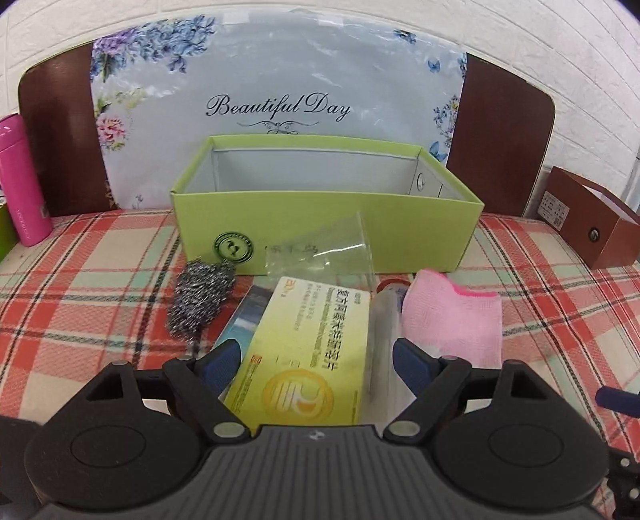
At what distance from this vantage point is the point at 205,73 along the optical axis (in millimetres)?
269

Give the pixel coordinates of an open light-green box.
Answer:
(320, 208)

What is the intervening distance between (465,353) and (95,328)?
11.41 inches

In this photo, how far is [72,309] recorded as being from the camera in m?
0.215

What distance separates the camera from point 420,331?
0.572 feet

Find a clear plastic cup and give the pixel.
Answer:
[340, 248]

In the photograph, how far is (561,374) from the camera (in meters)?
0.212

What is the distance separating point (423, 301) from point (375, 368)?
0.190 ft

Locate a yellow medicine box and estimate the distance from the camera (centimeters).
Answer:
(304, 348), 16.0 centimeters

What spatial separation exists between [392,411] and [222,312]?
0.529ft

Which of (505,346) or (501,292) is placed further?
(501,292)

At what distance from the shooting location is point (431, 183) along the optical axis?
339 millimetres

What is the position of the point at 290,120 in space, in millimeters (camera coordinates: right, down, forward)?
(-32, -182, 326)

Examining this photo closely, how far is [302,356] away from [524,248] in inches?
15.11

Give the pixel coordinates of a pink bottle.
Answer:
[22,184]

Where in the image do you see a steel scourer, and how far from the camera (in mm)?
(200, 300), 207 mm

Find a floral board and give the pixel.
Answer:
(280, 100)

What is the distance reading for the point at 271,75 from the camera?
0.285 metres

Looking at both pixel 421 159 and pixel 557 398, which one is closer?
pixel 557 398

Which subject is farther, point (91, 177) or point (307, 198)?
point (91, 177)

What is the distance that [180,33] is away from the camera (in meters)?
0.229

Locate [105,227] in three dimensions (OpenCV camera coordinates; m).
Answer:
(-0.279, -0.058, 0.318)

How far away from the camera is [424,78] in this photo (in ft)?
0.990
